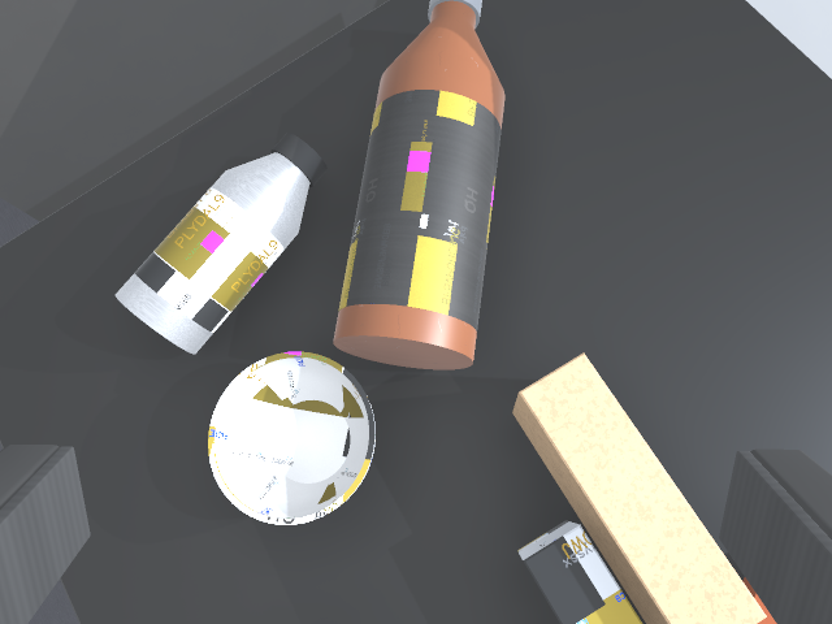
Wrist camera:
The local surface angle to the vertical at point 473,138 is 48 deg.
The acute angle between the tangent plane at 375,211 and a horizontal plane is 34 deg.
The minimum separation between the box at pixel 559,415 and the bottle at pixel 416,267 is 28 mm.
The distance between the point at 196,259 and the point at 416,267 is 117 mm.
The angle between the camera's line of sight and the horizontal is 73 deg.
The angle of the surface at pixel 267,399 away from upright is 32 deg.
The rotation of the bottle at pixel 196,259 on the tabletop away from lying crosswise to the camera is 52 deg.
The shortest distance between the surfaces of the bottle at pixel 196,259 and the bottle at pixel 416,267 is 26 mm.
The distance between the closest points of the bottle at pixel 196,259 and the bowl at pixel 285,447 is 36 mm.
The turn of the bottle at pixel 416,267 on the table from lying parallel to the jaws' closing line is 82 deg.
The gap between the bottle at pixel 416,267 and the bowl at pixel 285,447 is 7 mm.
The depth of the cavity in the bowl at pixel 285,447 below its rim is 35 mm.
